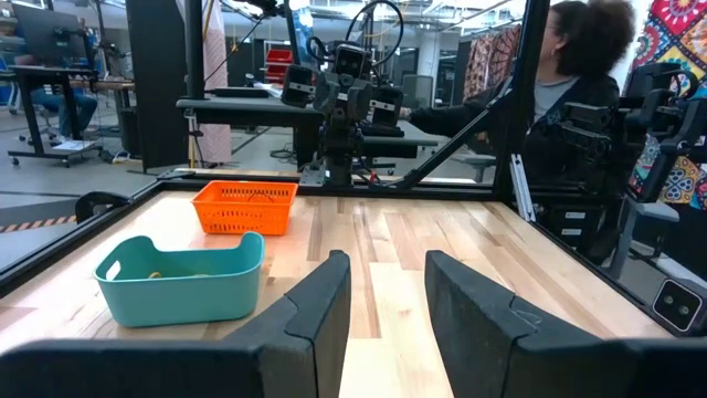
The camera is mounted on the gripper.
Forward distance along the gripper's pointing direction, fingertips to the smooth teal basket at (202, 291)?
About 0.188 m.
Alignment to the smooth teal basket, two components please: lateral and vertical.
Left: 0.155 m, then down: 0.136 m.
